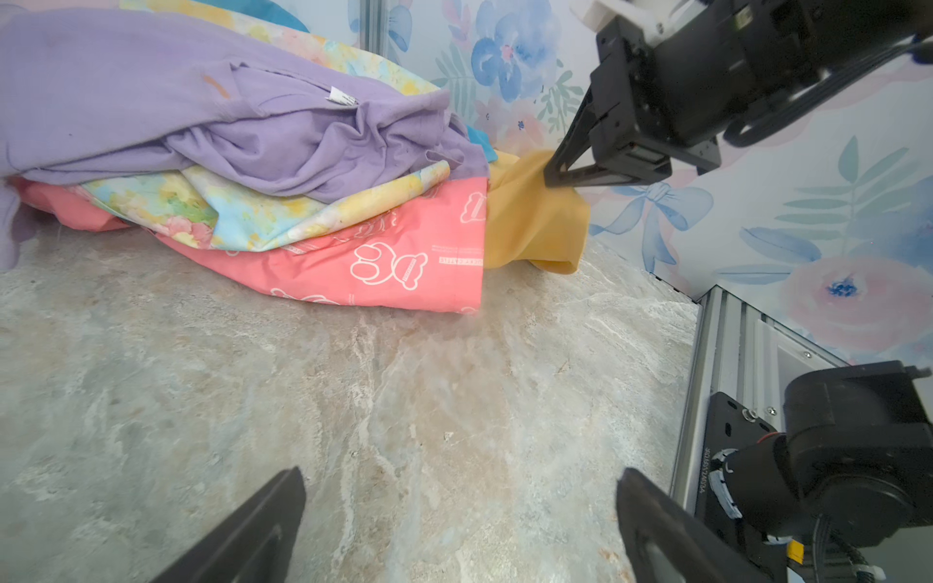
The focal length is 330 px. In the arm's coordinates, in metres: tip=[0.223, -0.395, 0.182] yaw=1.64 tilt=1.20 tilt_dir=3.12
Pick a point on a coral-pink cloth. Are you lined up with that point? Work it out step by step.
Coral-pink cloth: at (406, 260)
Going straight down, the gripper lands at: (401, 558)
Error right in the picture ≈ -0.022 m
Error up in the picture ≈ 0.211 m
Picture right, in the arm's axes = (cos(yaw), sin(yaw)) = (cos(1.64), sin(1.64)) = (-0.069, 0.998)
Picture up, in the arm's axes = (-sin(yaw), cos(yaw)) = (-0.998, -0.069)
Move = error right * picture right + error up * picture up = -0.022 * (-0.069, 0.998) + 0.211 * (-0.998, -0.069) = (-0.209, -0.037) m
Goal = tip + move = (0.223, -0.395) + (-0.209, -0.037) = (0.014, -0.432) m
Length of the move = sqrt((-0.209)^2 + (-0.037)^2) = 0.212 m
Lined up (within 0.02 m)? 0.212 >= 0.02, so no
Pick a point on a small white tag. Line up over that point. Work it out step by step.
Small white tag: at (338, 95)
Going straight down, the gripper lands at: (401, 558)
Error right in the picture ≈ -0.109 m
Error up in the picture ≈ 0.332 m
Picture right, in the arm's axes = (cos(yaw), sin(yaw)) = (cos(1.64), sin(1.64)) = (-0.069, 0.998)
Picture up, in the arm's axes = (-sin(yaw), cos(yaw)) = (-0.998, -0.069)
Move = error right * picture right + error up * picture up = -0.109 * (-0.069, 0.998) + 0.332 * (-0.998, -0.069) = (-0.324, -0.132) m
Goal = tip + move = (0.223, -0.395) + (-0.324, -0.132) = (-0.101, -0.527) m
Length of the move = sqrt((-0.324)^2 + (-0.132)^2) = 0.350 m
Lined up already (within 0.02 m)? 0.350 >= 0.02, so no
